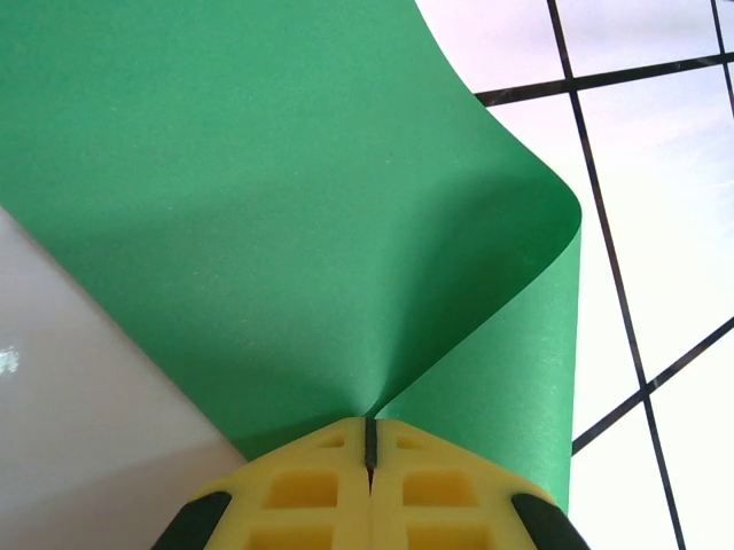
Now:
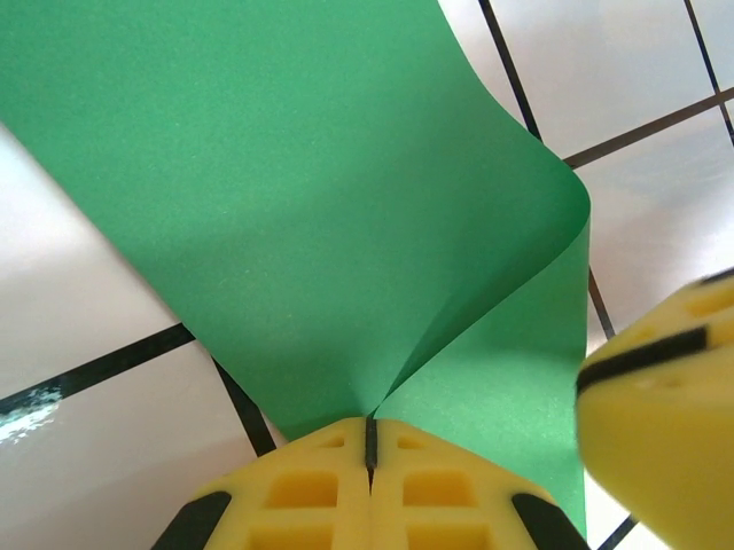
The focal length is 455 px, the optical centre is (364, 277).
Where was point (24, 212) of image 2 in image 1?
out of view
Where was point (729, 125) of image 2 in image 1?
[730, 85]
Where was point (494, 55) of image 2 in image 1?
out of view
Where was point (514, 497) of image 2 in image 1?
on the gripper
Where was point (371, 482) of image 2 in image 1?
on the gripper
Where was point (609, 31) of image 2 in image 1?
out of view
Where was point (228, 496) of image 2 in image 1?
on the gripper
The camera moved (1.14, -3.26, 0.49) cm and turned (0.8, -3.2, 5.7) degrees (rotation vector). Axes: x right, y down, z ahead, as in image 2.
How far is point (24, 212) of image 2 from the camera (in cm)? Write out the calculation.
Match in image 1: out of view, so can't triangulate
Estimated depth: about 7.5 cm
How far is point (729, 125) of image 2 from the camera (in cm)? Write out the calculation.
Match in image 1: (730, 85)
Lens distortion: small
Without the rotation = (730, 85) rotated by (-0.8, 3.2, -5.7) degrees = (749, 46)
Shift in y = 46 - 125 = -79 px
Pixels from centre = 46 - 277 = -231 px
Depth = (focal length * move down - pixels from centre * move ahead) / shift = (455 * (-3.26) - (-231) * 0.49) / (-79) = (-1483.3 - (-113.19)) / (-79) = -1370.11 / (-79) = 17.3 cm
